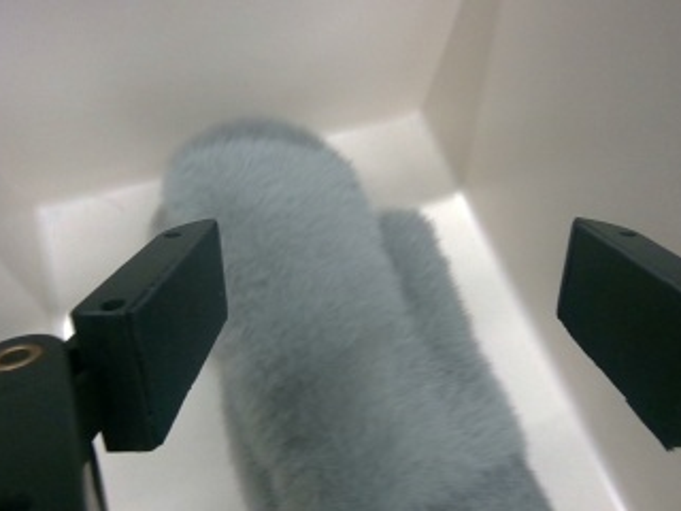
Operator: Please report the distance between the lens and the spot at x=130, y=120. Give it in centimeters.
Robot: 20.2 cm
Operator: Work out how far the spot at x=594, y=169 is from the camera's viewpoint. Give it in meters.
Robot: 0.169 m
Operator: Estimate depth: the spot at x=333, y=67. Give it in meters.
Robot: 0.212 m
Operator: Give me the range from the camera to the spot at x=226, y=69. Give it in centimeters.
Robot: 19.6 cm
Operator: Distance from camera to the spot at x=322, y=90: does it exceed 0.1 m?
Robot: yep
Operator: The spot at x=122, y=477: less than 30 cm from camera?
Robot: yep
